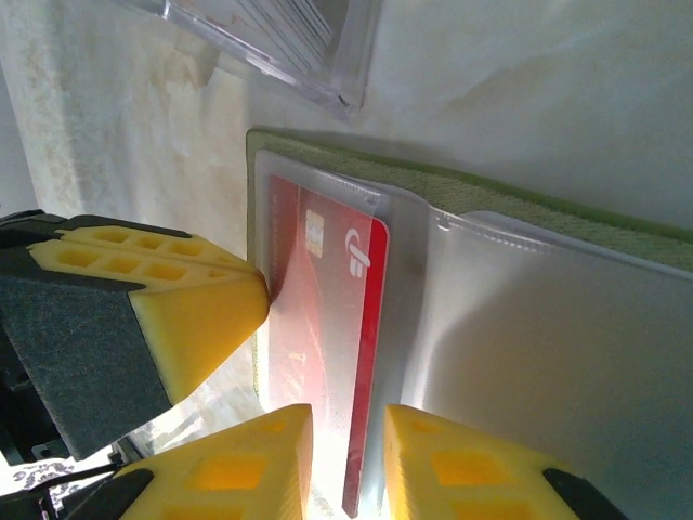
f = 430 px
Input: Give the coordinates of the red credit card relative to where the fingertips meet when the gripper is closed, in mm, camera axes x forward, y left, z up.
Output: 6, 5, 39
